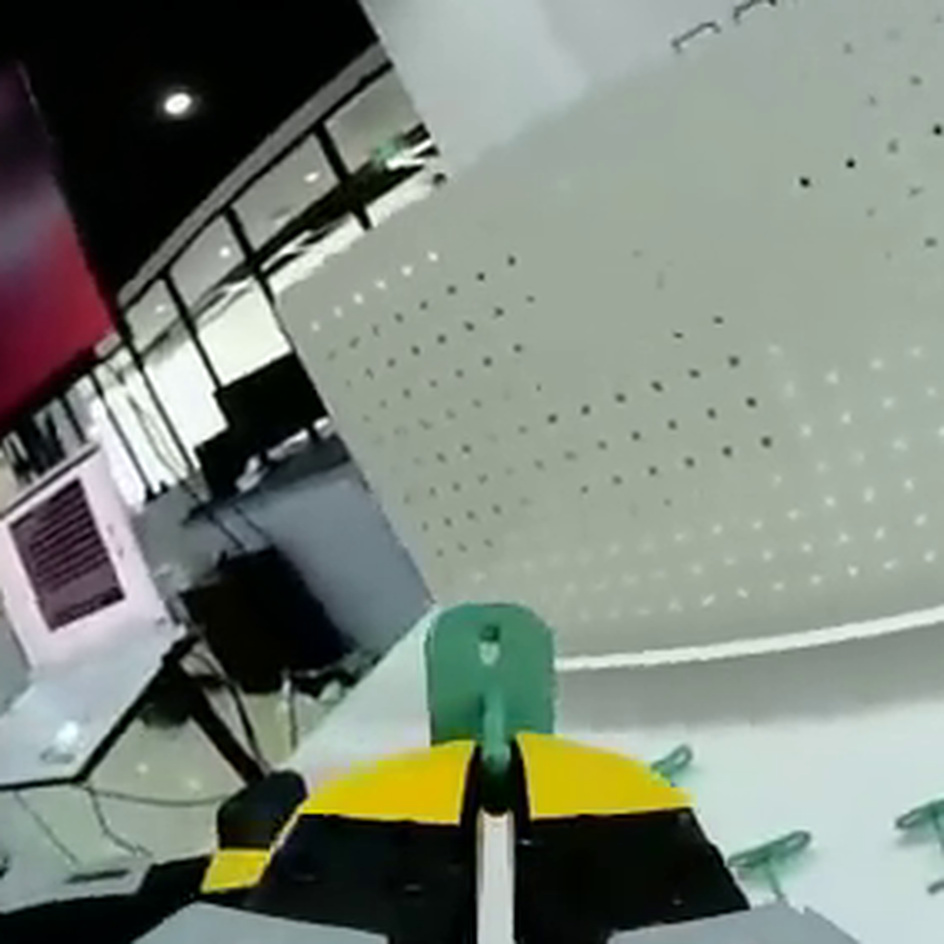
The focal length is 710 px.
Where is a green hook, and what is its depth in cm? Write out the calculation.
Location: (492, 672)
Opposite edges: (428, 690), (555, 690)
Apparent size = 555 − 428 = 127 px
True size ≈ 2.5 cm
Distance = focal length × true size ÷ apparent size = 710 × 2.5 ÷ 127 = 14.0 cm
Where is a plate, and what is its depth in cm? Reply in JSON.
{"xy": [888, 305], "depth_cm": 32.5}
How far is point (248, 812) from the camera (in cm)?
48.5
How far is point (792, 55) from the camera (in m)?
0.298
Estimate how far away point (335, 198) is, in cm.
414.0
